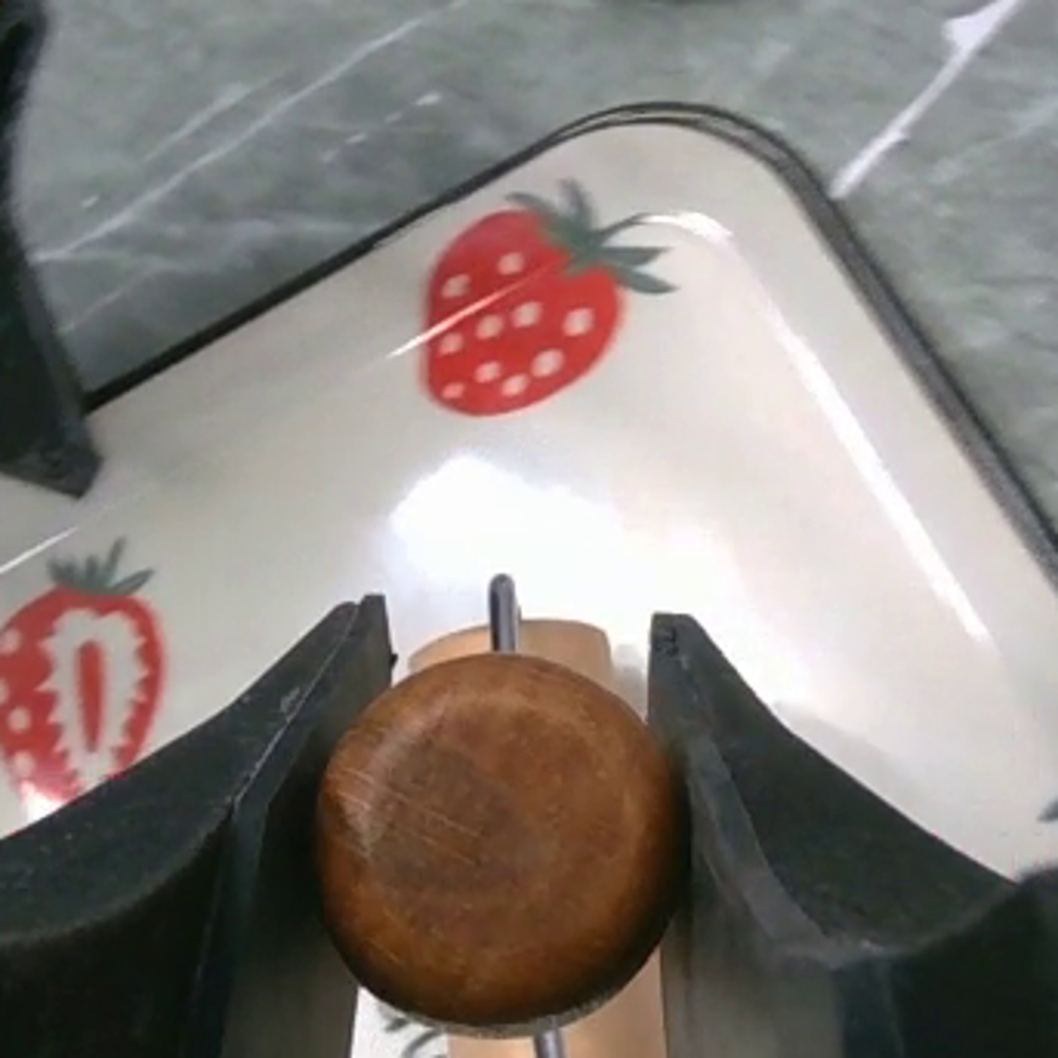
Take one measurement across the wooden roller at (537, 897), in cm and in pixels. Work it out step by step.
Physical size ≈ 2.6 cm
Endpoints: (325, 897), (673, 897)
Size in pixels = 673 - 325 = 348 px
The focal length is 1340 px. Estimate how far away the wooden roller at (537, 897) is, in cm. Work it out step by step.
Depth = focal length * physical size / size in pixels = 1340 * 2.6 / 348 = 10.0 cm
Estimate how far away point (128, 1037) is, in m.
0.06
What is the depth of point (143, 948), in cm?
6.6
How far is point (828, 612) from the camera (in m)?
0.28
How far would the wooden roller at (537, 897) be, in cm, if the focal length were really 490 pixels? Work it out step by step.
Depth = focal length * physical size / size in pixels = 490 * 2.6 / 348 = 3.7 cm
